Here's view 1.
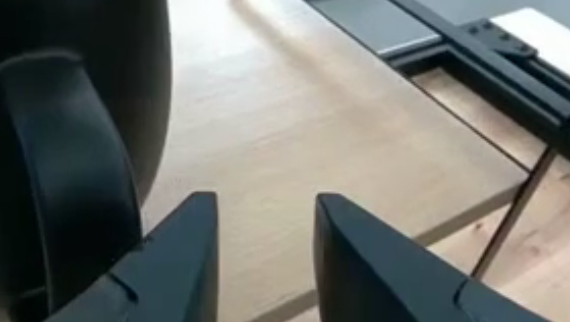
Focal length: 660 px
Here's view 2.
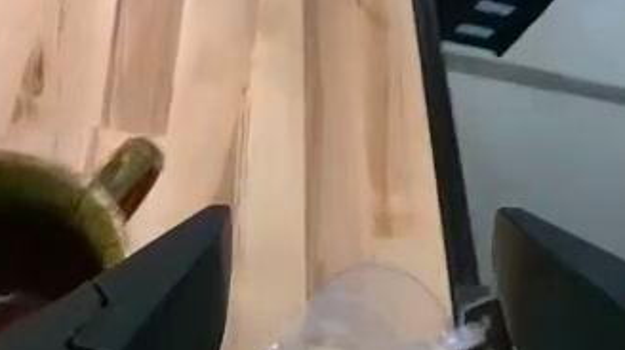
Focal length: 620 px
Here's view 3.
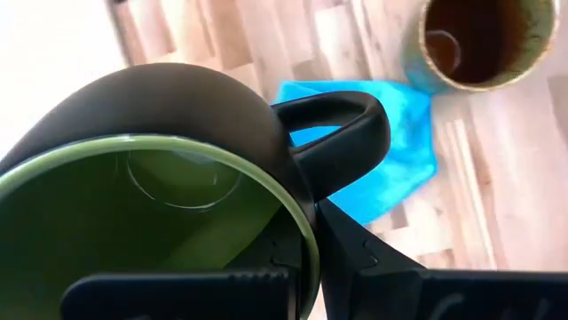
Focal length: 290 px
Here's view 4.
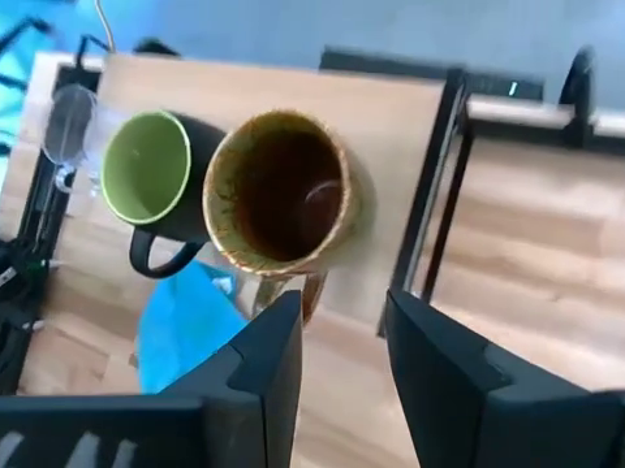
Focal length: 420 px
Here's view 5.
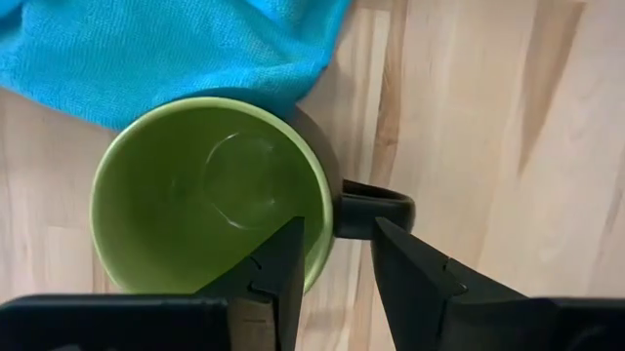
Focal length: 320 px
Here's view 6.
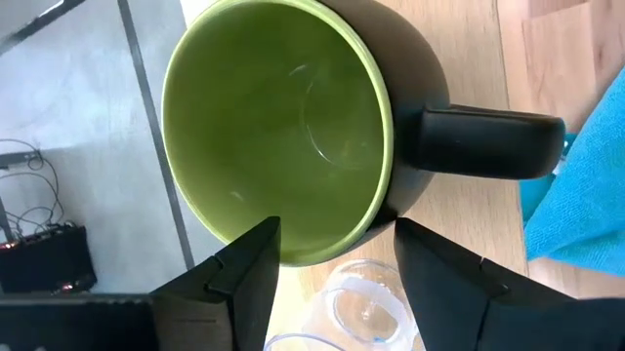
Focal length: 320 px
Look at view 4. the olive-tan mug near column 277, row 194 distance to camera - 34.4 centimetres
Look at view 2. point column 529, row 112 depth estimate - 168.6 centimetres
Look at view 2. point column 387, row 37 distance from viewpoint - 48.1 centimetres
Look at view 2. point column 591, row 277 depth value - 7.9 centimetres
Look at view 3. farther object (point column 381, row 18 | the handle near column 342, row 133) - Point column 381, row 18
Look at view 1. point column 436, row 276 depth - 7.8 centimetres
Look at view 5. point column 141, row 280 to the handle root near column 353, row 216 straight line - 8.5 centimetres
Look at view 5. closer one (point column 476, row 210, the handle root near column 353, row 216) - The handle root near column 353, row 216
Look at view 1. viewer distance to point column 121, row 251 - 11.8 centimetres
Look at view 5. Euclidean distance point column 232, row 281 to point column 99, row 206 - 8.0 centimetres
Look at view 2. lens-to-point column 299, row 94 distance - 42.6 centimetres
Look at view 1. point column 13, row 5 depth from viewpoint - 11.9 centimetres
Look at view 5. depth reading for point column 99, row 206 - 11.2 centimetres
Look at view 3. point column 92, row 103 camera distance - 7.5 centimetres
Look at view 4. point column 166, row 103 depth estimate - 44.0 centimetres
